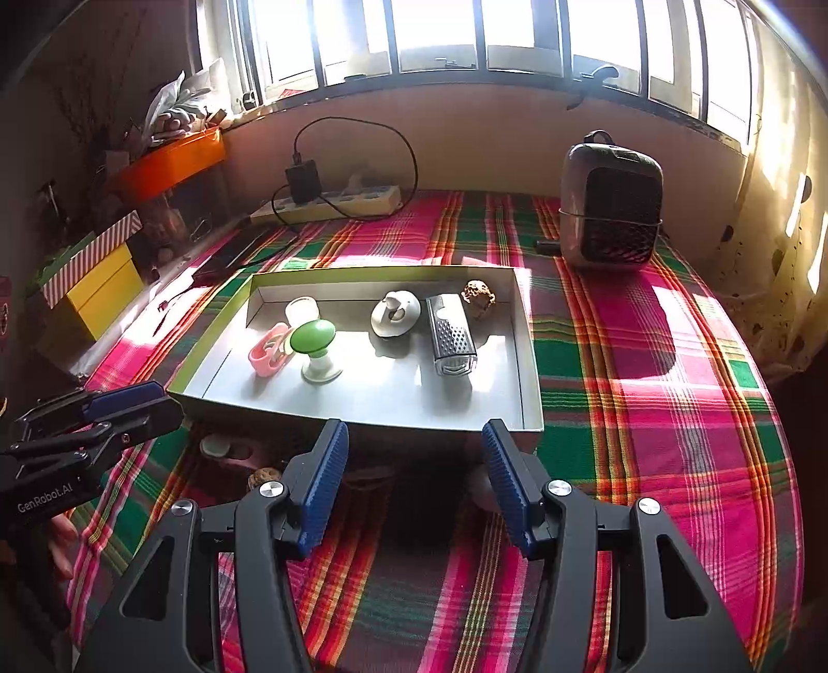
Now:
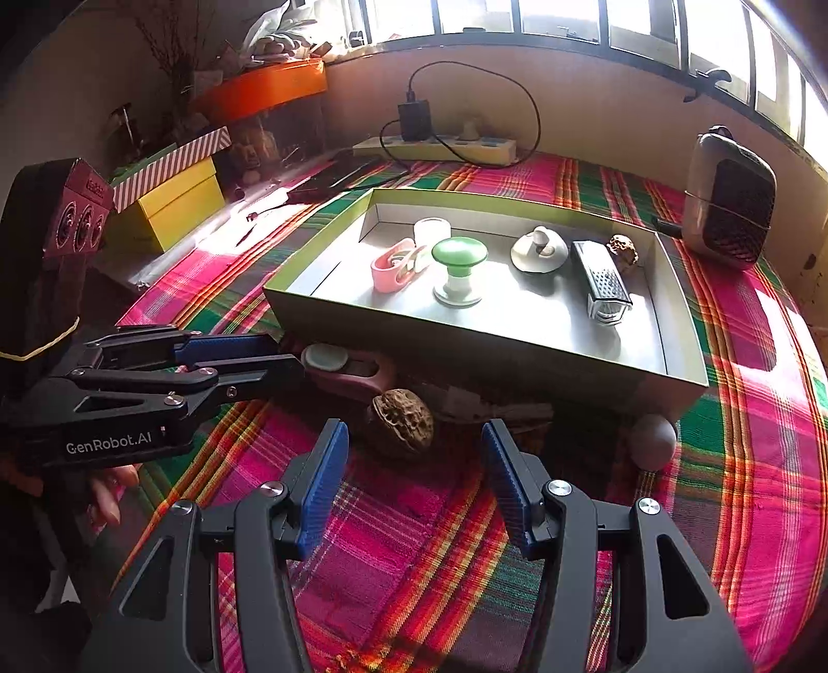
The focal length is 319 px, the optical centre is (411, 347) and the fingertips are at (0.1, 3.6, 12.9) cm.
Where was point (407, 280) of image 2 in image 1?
[282, 362]
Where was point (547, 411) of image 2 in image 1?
[388, 471]
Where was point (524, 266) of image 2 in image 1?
[380, 331]
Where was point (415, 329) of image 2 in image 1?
[272, 420]
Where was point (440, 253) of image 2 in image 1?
[296, 342]
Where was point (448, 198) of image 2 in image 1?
[316, 275]
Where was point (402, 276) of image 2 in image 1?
[276, 360]
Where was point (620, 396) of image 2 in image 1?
[456, 451]
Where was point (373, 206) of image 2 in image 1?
[256, 291]
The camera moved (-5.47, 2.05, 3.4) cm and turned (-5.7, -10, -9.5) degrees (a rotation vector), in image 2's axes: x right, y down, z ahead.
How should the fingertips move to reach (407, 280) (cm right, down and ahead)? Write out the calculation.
Same point in image 1: (282, 362)
Lens distortion: too large to triangulate
Depth by eye: about 20.9 cm
Right of the camera = (x - centre x) * depth / focal length = (407 - 411) * 20.9 / 319 = -0.3 cm
Down from the camera = (y - centre y) * depth / focal length = (280 - 347) * 20.9 / 319 = -4.4 cm
Offset = (right, down, depth) - fingertips = (-0.3, -4.4, 20.9) - (0.1, 3.6, 12.9) = (-0.4, -8.0, 8.0) cm
If I closed now, would that point be between the fingertips? no
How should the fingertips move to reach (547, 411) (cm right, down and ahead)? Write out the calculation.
Same point in image 1: (388, 471)
Lens distortion: too large to triangulate
Depth by eye: about 12.9 cm
Right of the camera: about 6.0 cm
Down from the camera: about 2.8 cm
Offset = (right, down, depth) - fingertips = (6.0, 2.8, 12.9) - (0.1, 3.6, 12.9) = (5.9, -0.8, 0.0) cm
If I closed now, would that point be between the fingertips? no
